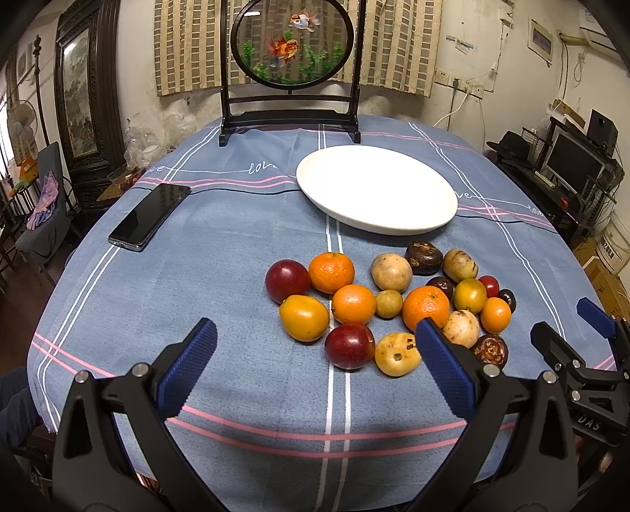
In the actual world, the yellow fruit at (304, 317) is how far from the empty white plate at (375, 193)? 0.256 m
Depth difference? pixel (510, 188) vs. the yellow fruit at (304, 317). 0.263 m
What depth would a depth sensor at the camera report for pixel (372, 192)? 0.373 m
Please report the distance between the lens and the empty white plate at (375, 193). 0.369 m
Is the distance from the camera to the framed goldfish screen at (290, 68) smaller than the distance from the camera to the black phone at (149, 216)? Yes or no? no
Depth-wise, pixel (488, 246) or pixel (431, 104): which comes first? pixel (488, 246)
